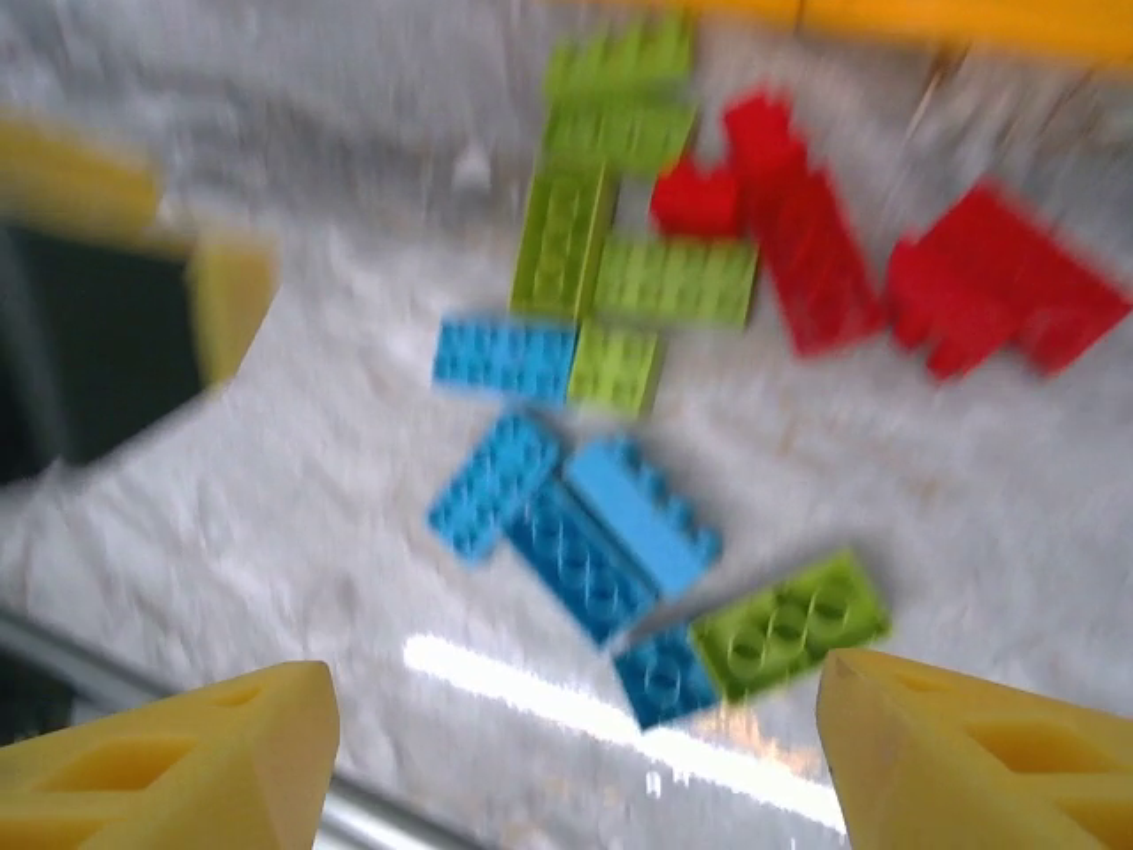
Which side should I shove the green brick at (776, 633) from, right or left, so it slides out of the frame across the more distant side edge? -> Right.
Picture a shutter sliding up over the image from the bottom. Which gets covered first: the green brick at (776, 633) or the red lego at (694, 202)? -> The green brick.
